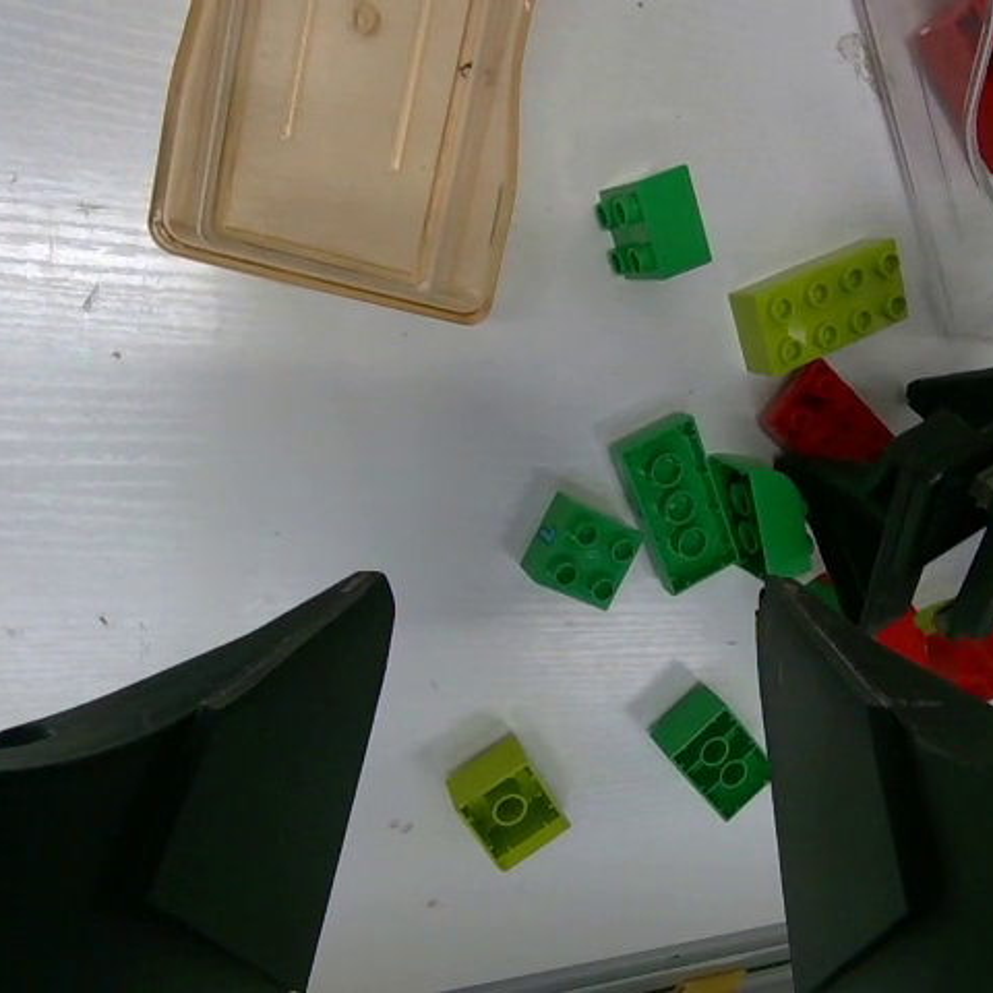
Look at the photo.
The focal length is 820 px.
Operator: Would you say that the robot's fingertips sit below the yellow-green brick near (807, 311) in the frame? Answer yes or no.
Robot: Yes.
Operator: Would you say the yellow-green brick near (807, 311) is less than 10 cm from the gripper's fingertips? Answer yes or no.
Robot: No.
